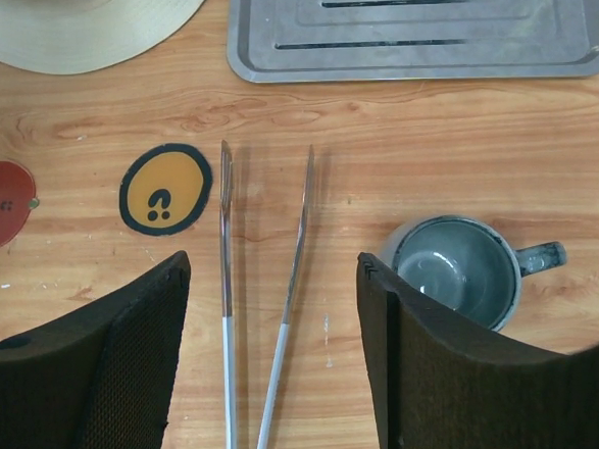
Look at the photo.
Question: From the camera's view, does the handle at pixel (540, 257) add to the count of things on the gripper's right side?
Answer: Yes.

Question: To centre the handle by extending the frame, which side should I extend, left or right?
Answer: Right.

